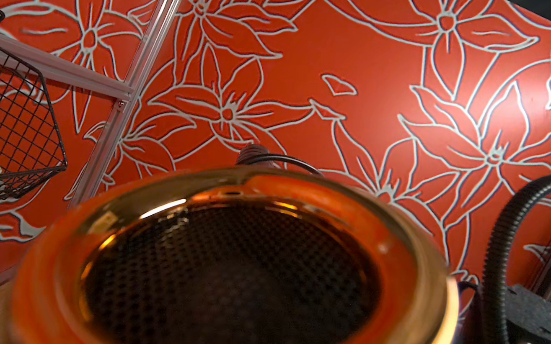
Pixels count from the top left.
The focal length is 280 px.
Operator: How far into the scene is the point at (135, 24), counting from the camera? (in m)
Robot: roughly 0.551 m
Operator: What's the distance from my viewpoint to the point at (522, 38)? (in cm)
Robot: roughly 68.5 cm
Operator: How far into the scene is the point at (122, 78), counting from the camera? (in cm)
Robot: roughly 59.1 cm
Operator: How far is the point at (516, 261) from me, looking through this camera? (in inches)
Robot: roughly 29.0 in
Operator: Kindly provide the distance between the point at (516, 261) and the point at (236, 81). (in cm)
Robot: roughly 73.6 cm
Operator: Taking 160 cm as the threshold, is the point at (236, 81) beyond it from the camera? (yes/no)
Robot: no
